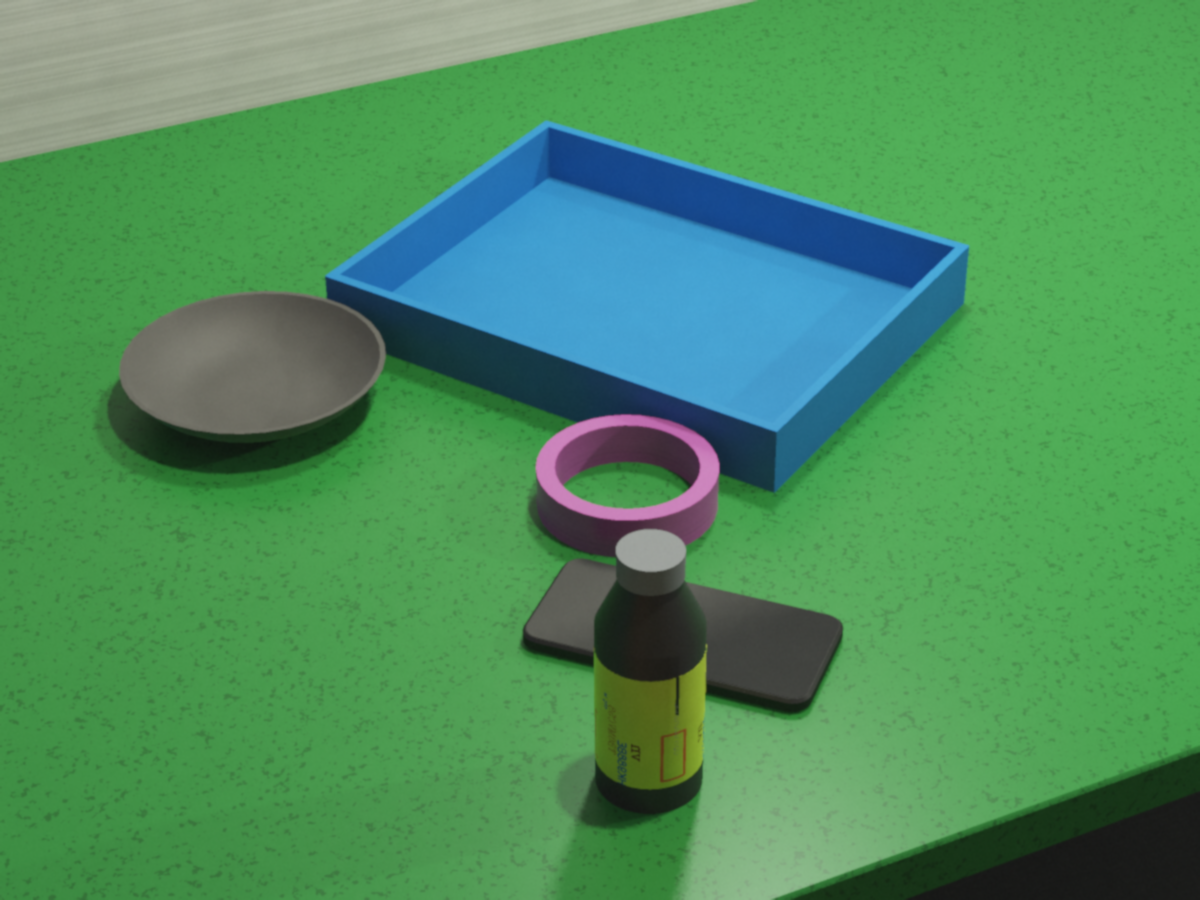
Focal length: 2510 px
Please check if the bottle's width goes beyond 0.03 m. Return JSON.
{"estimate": true}
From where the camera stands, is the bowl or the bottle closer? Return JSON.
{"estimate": "bottle"}
